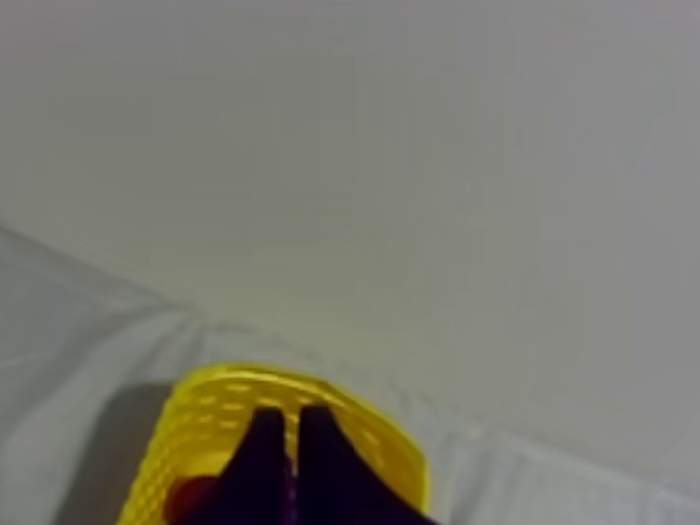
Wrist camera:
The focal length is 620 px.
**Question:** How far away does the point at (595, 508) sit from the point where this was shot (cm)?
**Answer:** 57.6 centimetres

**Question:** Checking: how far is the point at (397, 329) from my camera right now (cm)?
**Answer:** 54.3 centimetres

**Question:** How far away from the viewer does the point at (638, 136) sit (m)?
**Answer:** 0.396 metres

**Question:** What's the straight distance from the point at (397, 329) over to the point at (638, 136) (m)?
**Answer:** 0.265 metres

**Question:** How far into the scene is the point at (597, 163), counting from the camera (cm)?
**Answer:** 41.5 centimetres

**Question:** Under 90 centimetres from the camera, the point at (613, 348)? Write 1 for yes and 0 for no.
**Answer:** 1

